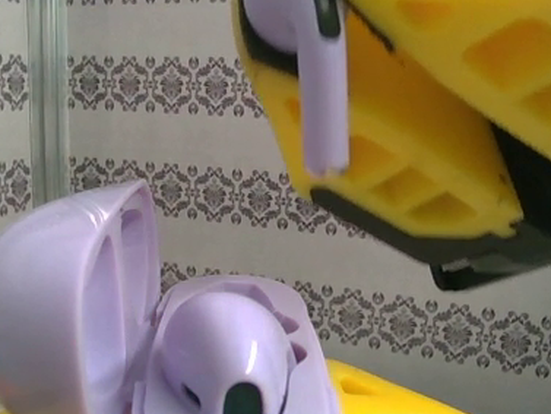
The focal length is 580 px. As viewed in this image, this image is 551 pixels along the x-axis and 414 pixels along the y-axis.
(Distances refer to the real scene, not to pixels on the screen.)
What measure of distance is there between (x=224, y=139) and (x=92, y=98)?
0.631ft

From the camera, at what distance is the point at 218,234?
72.8 centimetres

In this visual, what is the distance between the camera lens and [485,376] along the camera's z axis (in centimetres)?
66.8

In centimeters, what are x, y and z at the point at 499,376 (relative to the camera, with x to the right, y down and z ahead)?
(24.6, 18.7, 66.4)

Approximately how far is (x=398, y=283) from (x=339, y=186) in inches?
23.31

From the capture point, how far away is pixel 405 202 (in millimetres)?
108

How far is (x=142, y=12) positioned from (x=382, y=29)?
2.244ft

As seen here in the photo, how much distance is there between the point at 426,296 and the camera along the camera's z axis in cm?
67.0

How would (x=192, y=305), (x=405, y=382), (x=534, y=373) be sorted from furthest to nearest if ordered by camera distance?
1. (x=405, y=382)
2. (x=534, y=373)
3. (x=192, y=305)

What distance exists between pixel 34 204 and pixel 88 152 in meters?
0.10

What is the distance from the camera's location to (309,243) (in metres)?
0.70

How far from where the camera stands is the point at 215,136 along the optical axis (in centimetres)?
70.3

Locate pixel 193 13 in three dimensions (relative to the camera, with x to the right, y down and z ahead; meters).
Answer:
(-0.099, -0.233, 0.680)

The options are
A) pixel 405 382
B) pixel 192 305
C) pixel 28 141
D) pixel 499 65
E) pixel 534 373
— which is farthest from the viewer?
pixel 28 141

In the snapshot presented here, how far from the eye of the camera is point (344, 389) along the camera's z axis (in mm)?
75

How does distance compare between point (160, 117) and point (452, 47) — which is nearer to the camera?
point (452, 47)

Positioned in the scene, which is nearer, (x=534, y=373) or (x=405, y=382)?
(x=534, y=373)

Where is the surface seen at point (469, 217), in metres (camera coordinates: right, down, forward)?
(0.036, 0.002, 0.110)

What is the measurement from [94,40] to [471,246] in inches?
27.56

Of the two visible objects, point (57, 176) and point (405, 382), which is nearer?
point (405, 382)

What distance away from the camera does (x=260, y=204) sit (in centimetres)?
70.4

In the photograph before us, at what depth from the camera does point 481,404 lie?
675 millimetres

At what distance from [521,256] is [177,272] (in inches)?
26.14
